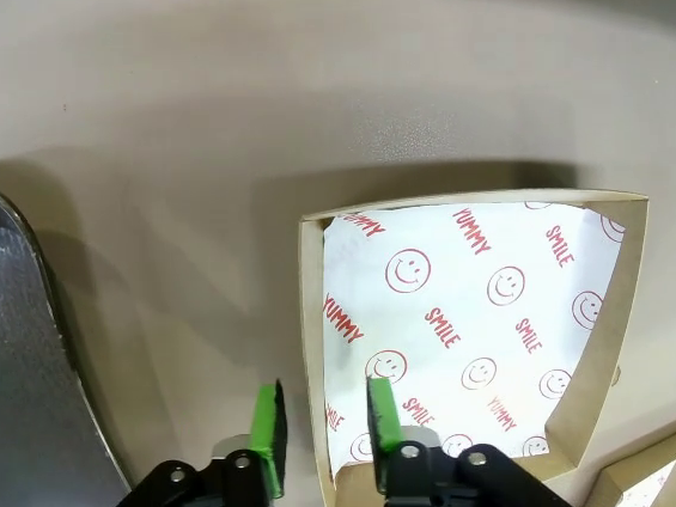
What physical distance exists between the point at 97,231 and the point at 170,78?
0.196 feet

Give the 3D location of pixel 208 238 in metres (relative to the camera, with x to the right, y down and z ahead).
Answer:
(-0.045, -0.005, 0.146)

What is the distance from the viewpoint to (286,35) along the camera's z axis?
12.9 cm

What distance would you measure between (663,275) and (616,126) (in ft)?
0.299

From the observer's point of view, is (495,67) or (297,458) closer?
(495,67)

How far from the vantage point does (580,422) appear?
0.178 m

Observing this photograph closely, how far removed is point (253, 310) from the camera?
0.157m

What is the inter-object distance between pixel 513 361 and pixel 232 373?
125 millimetres

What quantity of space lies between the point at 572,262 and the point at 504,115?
2.84 inches

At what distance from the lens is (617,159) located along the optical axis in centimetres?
16.0

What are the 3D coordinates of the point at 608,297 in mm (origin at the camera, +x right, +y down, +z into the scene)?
(115, 18, 159)

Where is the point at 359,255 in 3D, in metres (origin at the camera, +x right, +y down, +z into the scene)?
(0.008, 0.001, 0.156)

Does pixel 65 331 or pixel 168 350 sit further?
pixel 168 350

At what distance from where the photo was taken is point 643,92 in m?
0.152

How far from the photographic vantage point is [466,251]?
0.162 metres

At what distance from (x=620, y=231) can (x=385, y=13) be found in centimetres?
12.2

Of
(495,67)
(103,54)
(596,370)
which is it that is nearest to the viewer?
(103,54)

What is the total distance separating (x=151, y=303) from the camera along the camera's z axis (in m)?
0.151

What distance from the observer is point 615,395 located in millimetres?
208

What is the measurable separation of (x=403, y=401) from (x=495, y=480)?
9.9 cm

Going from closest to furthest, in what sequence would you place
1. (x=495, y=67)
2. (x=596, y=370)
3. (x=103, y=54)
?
(x=103, y=54), (x=495, y=67), (x=596, y=370)

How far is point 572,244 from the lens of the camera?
0.551 ft

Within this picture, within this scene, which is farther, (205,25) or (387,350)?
(387,350)
